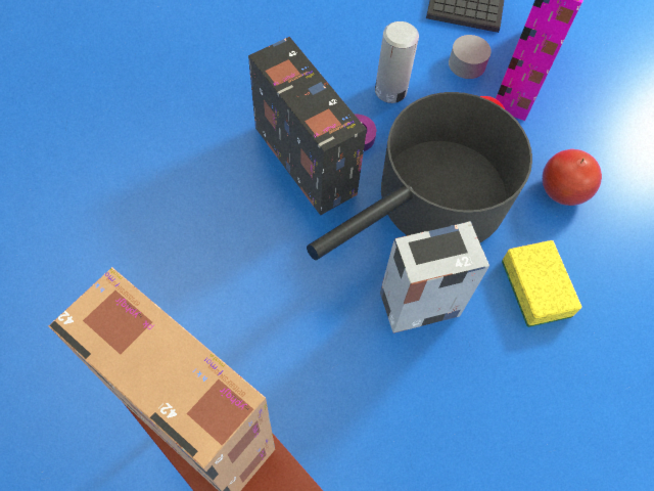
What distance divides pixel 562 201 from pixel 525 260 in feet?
0.400

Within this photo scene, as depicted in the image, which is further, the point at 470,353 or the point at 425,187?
the point at 425,187

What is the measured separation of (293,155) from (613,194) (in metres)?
0.497

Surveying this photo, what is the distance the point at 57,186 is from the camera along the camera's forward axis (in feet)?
3.301

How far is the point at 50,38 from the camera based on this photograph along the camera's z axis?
113.7cm

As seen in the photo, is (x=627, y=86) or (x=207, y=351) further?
(x=627, y=86)

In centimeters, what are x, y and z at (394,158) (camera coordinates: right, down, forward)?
(10.6, -13.6, 104.5)

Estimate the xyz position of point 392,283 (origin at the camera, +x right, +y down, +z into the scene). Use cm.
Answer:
(8.4, 4.9, 85.7)

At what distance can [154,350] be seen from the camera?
1.600ft

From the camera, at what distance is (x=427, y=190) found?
3.351ft

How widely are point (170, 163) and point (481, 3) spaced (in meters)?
0.618

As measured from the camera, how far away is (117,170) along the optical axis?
1.023 m

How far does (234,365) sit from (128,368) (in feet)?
1.368

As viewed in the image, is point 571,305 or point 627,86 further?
point 627,86

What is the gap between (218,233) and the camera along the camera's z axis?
0.980 m

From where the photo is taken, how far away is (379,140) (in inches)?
41.94

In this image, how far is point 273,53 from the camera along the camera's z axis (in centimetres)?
92.3
